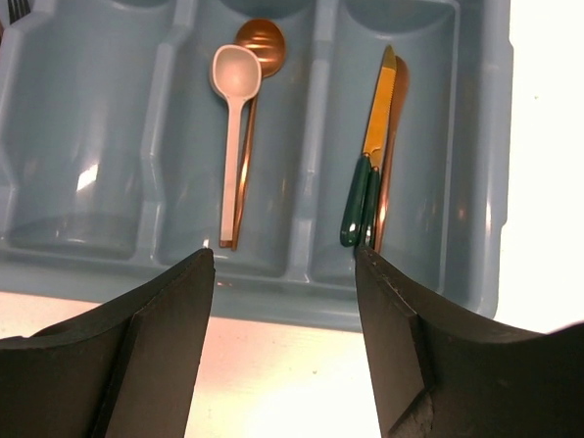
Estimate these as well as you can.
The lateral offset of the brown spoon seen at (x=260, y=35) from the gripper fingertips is 2.7 cm to the left.
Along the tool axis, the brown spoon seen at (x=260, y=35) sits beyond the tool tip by 25.4 cm.
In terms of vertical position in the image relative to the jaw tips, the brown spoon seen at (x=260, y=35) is further up.
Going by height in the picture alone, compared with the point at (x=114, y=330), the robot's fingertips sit higher.
